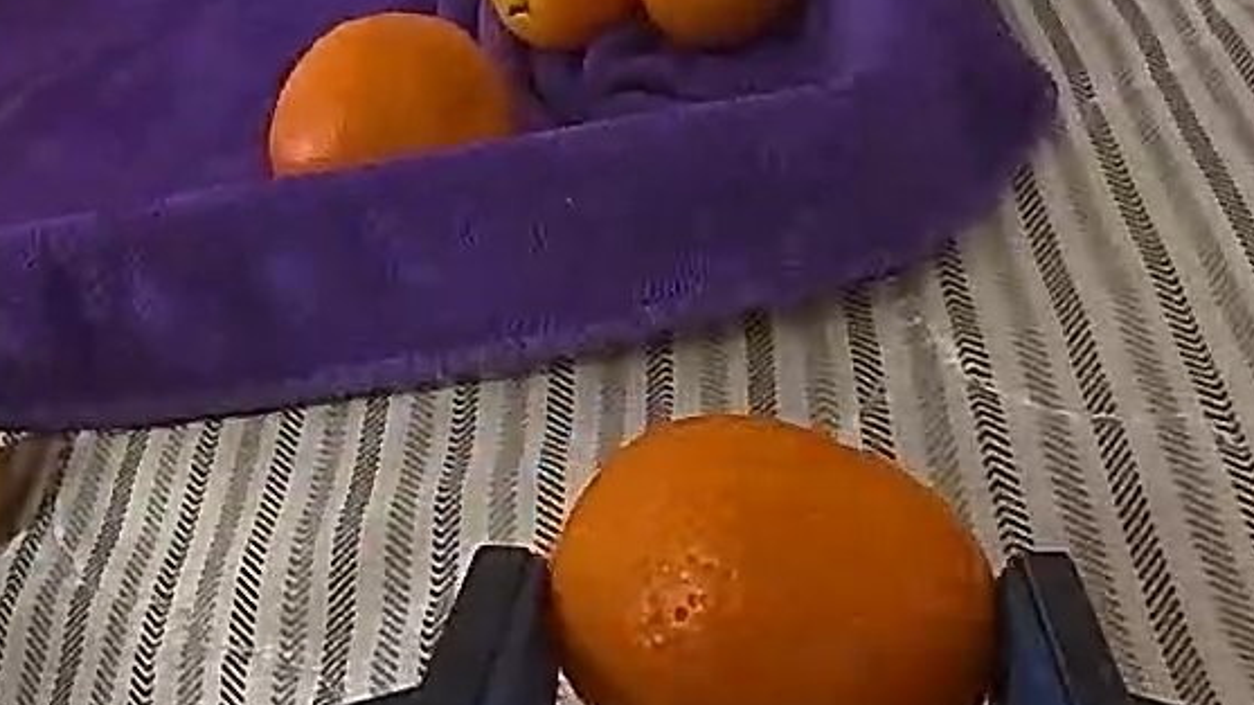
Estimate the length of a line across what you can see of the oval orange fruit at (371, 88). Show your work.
Real span ≈ 3.8 cm
Edges: (276, 107), (495, 64)
Span in pixels = sqrt((495 - 276)^2 + (107 - 64)^2) = 223 px
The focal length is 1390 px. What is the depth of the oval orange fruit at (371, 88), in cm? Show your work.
Distance from the camera = focal length * real span / span in pixels = 1390 * 3.8 / 223 = 23.7 cm
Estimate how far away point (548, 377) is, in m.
0.218
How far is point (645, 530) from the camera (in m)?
0.114
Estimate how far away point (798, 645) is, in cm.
10.8
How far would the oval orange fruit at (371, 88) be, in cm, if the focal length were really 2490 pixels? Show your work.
Distance from the camera = focal length * real span / span in pixels = 2490 * 3.8 / 223 = 42.4 cm
